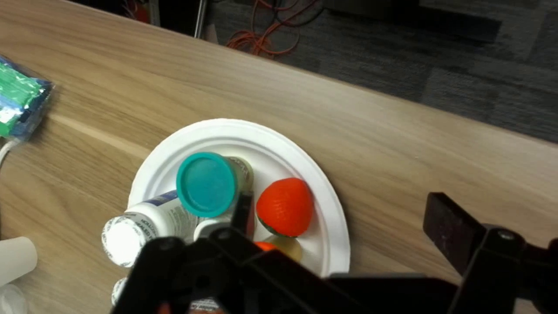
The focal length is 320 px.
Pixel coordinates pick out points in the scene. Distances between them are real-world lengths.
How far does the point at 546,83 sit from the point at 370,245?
121.3cm

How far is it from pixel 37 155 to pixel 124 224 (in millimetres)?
229

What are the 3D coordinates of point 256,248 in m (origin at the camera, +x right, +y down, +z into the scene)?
(-0.008, 0.030, 0.106)

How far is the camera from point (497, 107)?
3.748ft

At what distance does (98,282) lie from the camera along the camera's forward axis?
0.366m

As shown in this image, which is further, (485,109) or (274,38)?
(274,38)

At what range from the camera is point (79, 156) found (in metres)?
0.357

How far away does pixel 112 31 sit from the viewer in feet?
1.077

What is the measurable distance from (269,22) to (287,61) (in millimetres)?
191

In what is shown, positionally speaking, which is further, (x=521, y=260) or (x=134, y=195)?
(x=134, y=195)

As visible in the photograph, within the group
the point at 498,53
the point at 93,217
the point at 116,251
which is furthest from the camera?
the point at 498,53

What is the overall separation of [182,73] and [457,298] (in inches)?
11.43

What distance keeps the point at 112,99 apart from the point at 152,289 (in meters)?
0.302

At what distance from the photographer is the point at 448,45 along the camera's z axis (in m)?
1.170

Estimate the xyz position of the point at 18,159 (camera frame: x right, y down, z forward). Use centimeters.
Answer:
(-31.8, 0.1, 38.9)

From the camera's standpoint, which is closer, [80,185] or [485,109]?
[80,185]

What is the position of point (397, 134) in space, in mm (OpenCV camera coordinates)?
(91, -20, 249)

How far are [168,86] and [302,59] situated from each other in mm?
1127

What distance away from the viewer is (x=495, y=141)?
0.229 m

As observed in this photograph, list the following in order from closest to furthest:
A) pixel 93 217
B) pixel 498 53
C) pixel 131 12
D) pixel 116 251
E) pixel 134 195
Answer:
pixel 116 251 < pixel 134 195 < pixel 93 217 < pixel 498 53 < pixel 131 12

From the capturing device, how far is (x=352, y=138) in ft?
0.856

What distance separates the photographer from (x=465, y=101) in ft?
3.850

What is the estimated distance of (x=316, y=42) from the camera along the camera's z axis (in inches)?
52.65
